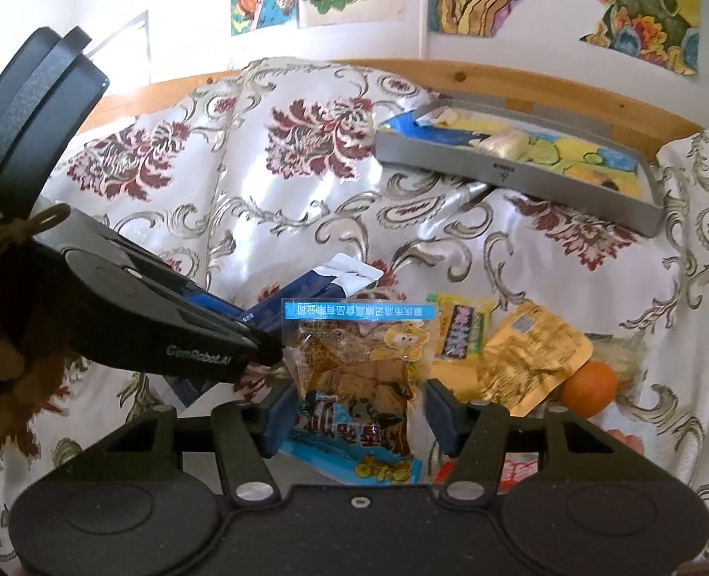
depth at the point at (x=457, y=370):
0.19 metres
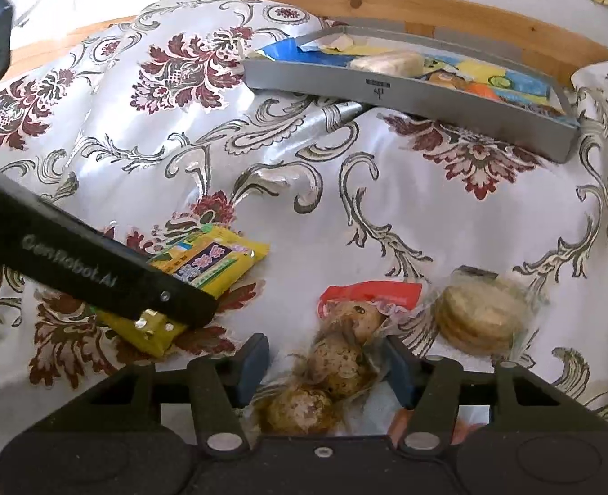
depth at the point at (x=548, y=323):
0.15 metres
